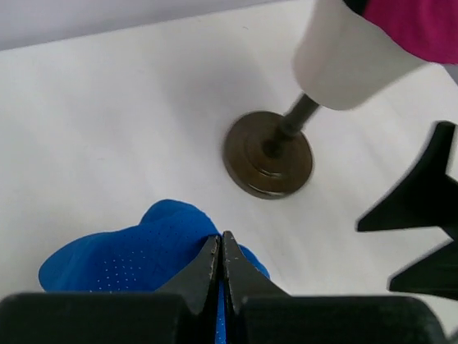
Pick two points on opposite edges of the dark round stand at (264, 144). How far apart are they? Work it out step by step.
Real span ≈ 14.7 cm
Opposite edges: (225, 141), (309, 149)
Apparent span = √((309 - 225)² + (149 - 141)²) = 84 px
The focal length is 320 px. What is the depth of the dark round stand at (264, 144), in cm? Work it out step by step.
Depth = focal length × real span / apparent span = 320 × 14.7 / 84 = 56.0 cm
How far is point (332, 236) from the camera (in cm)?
52.3
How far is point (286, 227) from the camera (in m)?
0.509
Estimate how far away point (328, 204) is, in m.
0.544
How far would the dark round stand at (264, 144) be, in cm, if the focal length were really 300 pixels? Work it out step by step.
Depth = focal length × real span / apparent span = 300 × 14.7 / 84 = 52.5 cm
